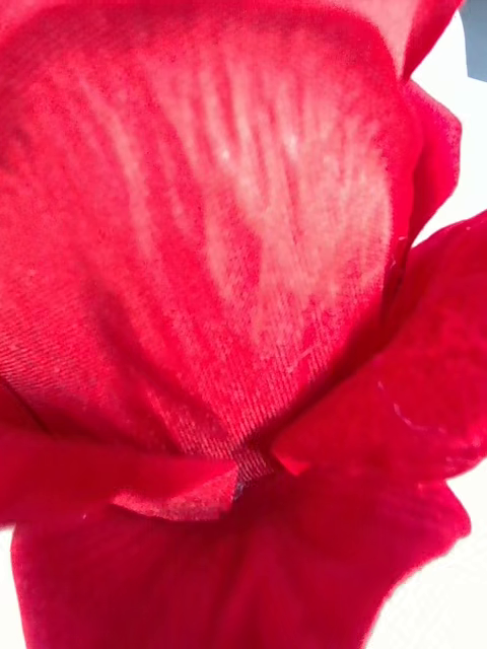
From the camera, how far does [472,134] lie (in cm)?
33.3

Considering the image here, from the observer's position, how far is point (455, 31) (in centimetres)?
32.3
